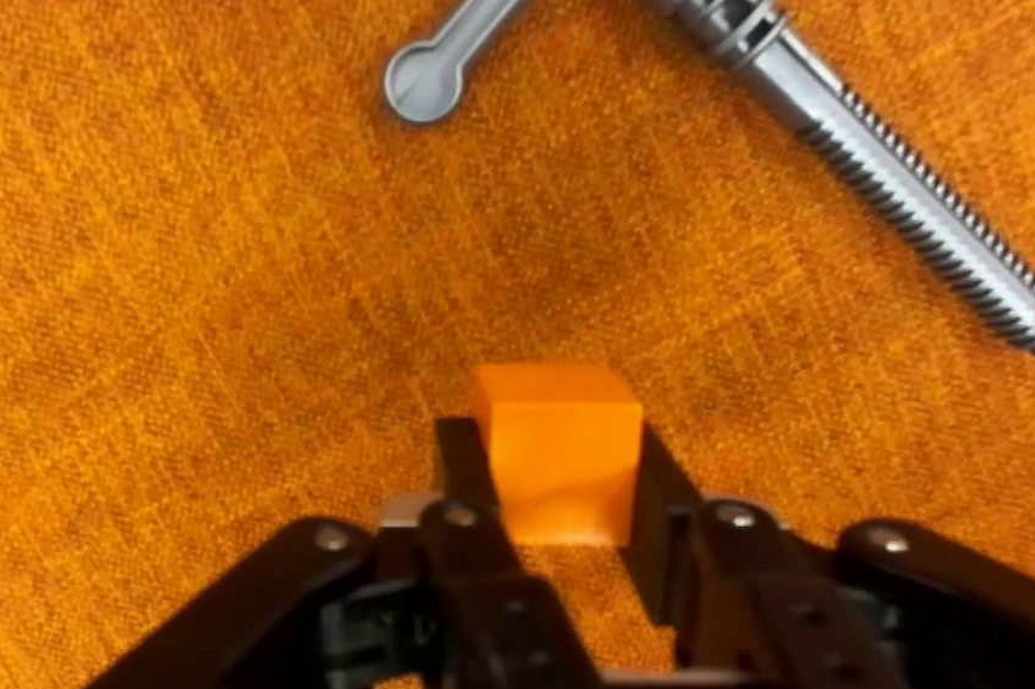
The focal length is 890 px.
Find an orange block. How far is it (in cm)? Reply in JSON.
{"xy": [560, 412], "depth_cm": 14.8}
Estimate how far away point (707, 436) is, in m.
0.198
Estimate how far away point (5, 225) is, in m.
0.188
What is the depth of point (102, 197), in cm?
18.7
